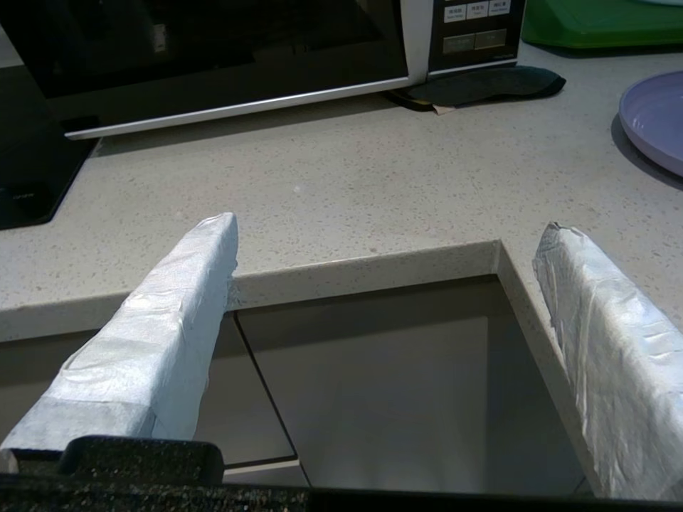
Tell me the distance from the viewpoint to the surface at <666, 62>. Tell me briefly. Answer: 50.4 centimeters, roughly.
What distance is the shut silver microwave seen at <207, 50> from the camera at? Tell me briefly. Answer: I'd say 43.4 centimeters.
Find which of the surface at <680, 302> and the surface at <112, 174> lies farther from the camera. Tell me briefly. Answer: The surface at <112, 174>, it's more distant.
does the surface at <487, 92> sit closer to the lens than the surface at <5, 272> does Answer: no
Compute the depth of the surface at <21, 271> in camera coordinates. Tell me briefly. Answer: About 39.4 centimeters.
